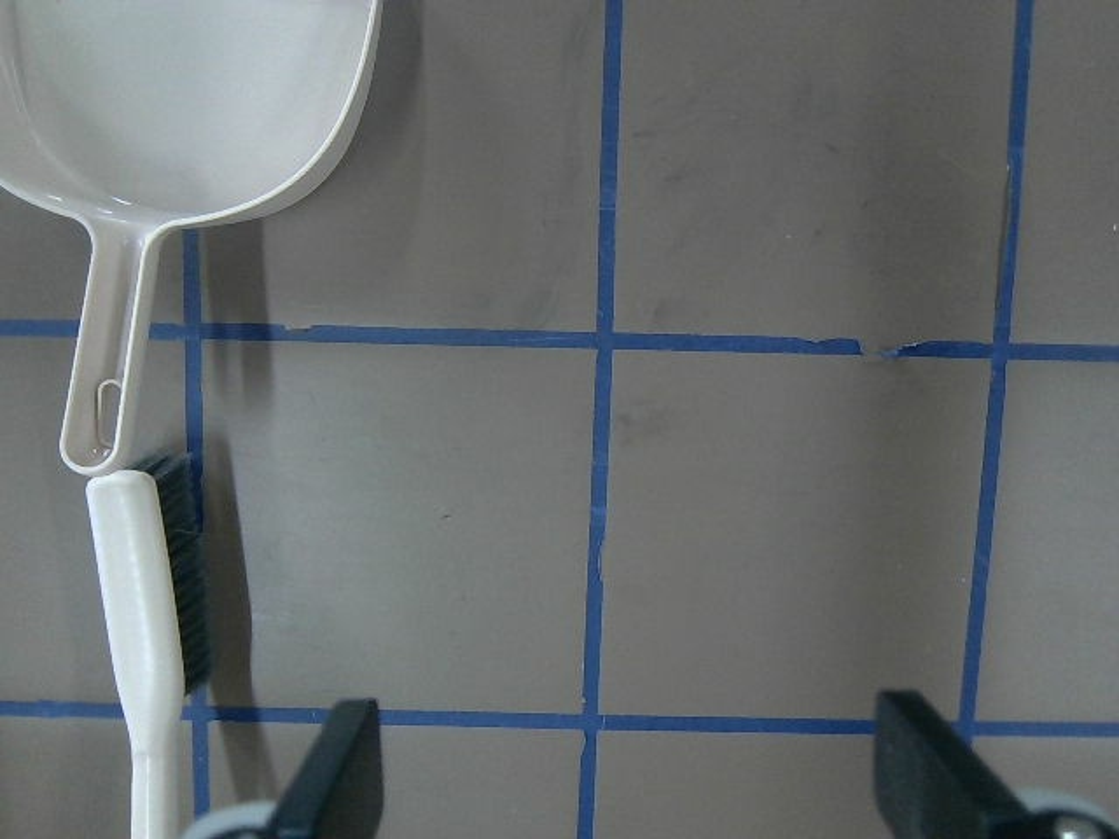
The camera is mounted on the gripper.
At its longest, the dustpan handle near column 95, row 444 measures roughly 13.3 centimeters.
A gripper closing on the dustpan handle near column 95, row 444 needs an opening of about 3.5 centimeters.
